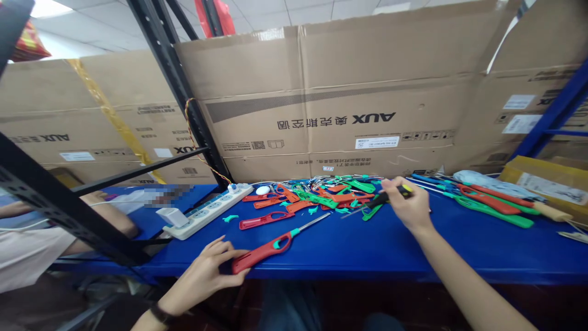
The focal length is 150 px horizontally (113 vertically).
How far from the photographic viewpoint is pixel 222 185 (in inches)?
25.98

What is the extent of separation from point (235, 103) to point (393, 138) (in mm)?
559

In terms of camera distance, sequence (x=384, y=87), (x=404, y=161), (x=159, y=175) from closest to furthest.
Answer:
1. (x=384, y=87)
2. (x=404, y=161)
3. (x=159, y=175)

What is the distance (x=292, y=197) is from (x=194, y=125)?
0.490m

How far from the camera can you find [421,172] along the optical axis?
60.5 cm

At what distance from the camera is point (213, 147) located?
0.581 meters

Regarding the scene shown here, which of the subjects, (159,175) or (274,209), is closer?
(274,209)

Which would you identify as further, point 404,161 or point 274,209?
point 404,161

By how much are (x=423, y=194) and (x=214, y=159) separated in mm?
670

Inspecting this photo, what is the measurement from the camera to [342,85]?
0.432 meters

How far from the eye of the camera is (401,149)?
0.535 m

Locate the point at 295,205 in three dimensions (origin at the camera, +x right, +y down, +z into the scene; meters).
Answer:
(-0.009, 0.171, 0.470)

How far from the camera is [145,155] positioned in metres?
0.639

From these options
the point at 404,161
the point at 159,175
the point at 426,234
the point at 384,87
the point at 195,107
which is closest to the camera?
the point at 426,234

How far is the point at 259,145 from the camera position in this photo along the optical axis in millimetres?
560

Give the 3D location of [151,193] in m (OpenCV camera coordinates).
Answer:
(-0.606, 0.151, 0.607)

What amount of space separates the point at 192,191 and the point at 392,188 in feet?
2.493

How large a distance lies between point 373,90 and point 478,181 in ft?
1.784

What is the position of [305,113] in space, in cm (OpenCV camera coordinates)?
(2.3, -22.7, 48.5)

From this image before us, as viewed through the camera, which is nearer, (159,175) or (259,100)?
(259,100)

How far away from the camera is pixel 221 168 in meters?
0.636

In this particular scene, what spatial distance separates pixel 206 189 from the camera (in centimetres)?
65.3

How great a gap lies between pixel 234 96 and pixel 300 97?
0.210 meters
